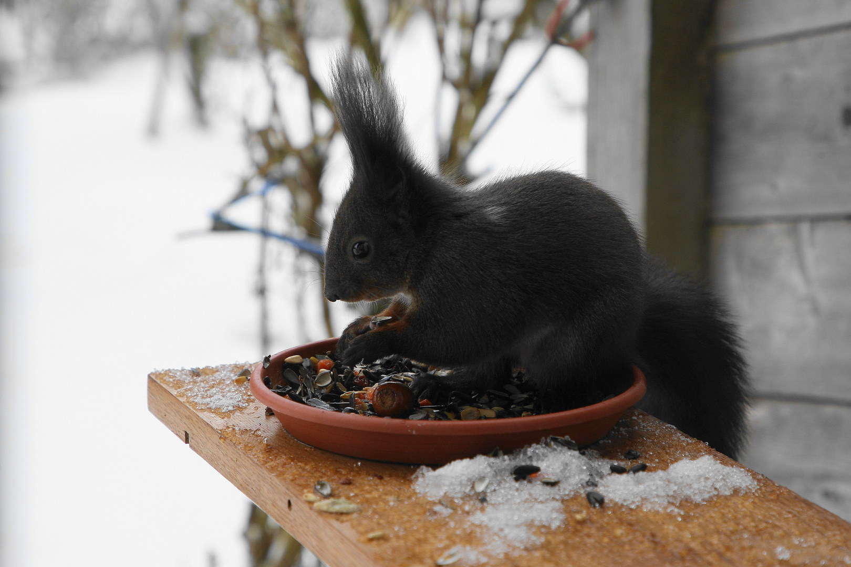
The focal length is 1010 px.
(1) Say how far the terracotta saucer @ <432, 433> is from the black squirrel @ <518, 281>. (Unit: inches) Round it. Number only.
Solution: 4
(2) What's the depth of the terracotta saucer @ <432, 433> in this frame in inches? Round it. Number only.
Solution: 17
